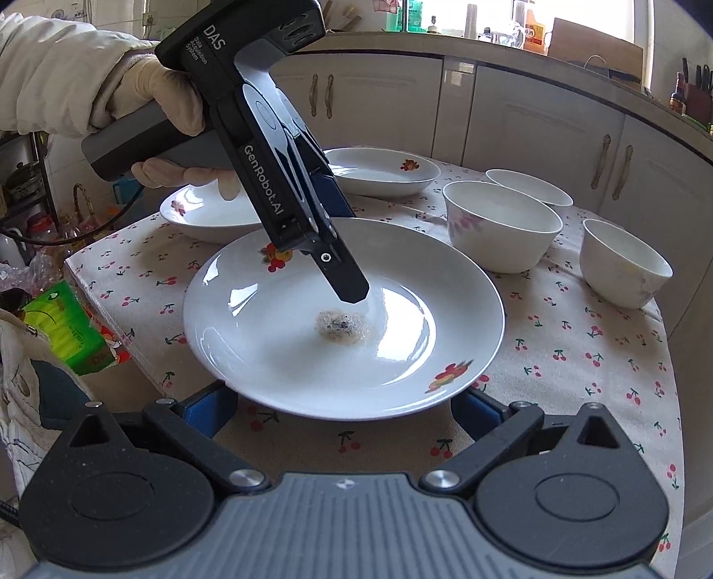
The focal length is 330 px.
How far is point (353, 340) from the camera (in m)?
0.172
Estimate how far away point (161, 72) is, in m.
0.132
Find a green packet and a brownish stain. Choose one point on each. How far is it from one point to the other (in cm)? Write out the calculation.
Green packet: at (67, 330), depth ≈ 46.8 cm
Brownish stain: at (341, 325), depth ≈ 18.0 cm
Gap in the image plane ≈ 52.9 cm
Depth gap = 46.8 - 18.0 = 28.8 cm
Straight-line distance = sqrt(gap in the image plane^2 + depth gap^2) = sqrt(52.9^2 + 28.8^2) = 60.2 cm
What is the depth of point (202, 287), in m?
0.161
